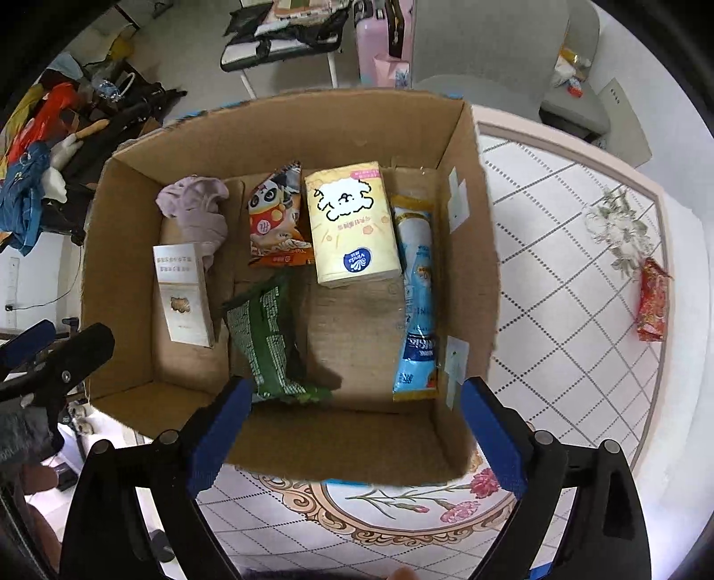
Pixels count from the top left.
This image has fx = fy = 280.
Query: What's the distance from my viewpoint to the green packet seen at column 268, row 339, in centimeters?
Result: Approximately 21.3 cm.
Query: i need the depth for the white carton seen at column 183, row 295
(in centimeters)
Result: Approximately 23.2 cm.
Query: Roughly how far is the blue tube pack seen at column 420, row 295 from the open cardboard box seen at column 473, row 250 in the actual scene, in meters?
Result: Approximately 0.063 m.
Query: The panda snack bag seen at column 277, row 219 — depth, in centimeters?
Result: Approximately 21.7 cm.
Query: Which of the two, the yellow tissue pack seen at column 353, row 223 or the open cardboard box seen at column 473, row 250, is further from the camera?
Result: The yellow tissue pack.
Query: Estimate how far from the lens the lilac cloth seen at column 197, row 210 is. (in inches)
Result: Approximately 8.9 in.
